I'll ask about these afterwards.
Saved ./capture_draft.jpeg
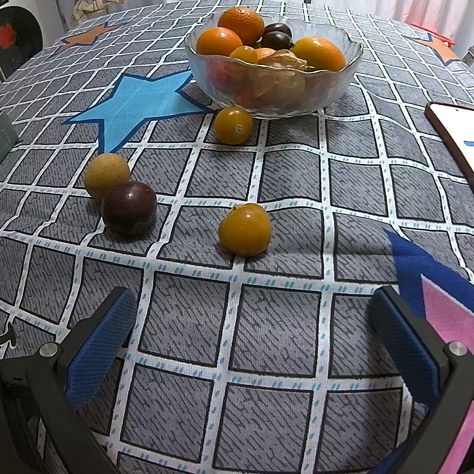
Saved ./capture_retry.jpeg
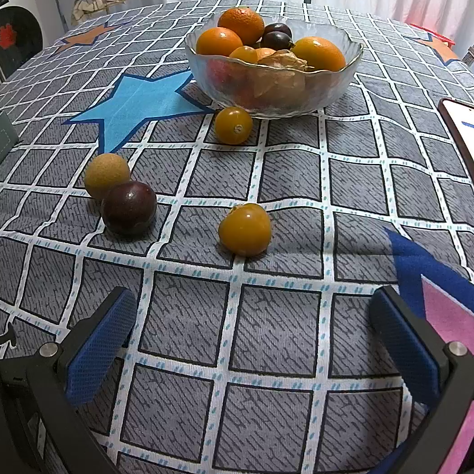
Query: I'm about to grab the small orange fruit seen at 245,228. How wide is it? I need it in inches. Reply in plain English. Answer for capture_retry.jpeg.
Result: Edge to edge, the small orange fruit seen at 245,228 spans 0.9 inches.
